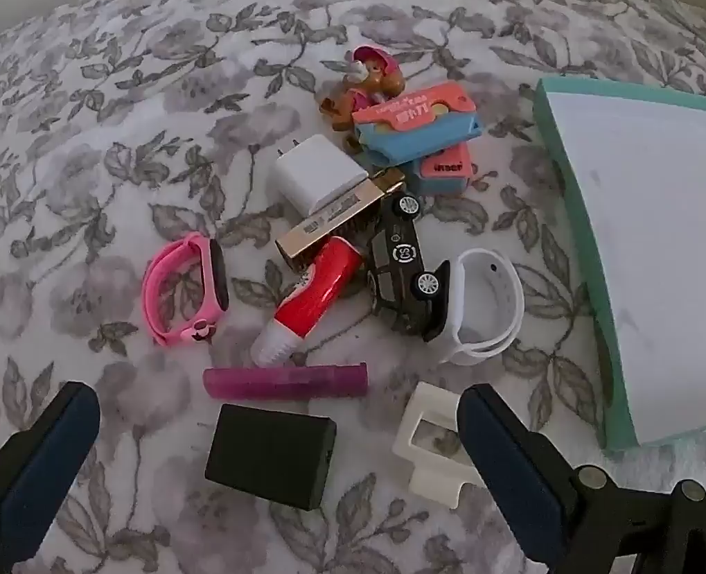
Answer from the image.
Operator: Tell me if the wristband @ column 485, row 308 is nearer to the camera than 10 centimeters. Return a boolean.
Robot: False
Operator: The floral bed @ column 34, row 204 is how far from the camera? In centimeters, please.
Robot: 27.6 centimeters from the camera.
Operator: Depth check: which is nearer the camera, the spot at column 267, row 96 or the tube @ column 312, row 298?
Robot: Looks like the tube @ column 312, row 298.
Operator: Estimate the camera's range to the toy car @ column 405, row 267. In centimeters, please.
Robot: It's roughly 19.8 centimeters from the lens.
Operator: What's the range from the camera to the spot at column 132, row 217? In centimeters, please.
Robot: I'd estimate 26.1 centimeters.
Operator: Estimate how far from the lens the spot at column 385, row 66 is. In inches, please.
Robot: Around 10.2 inches.
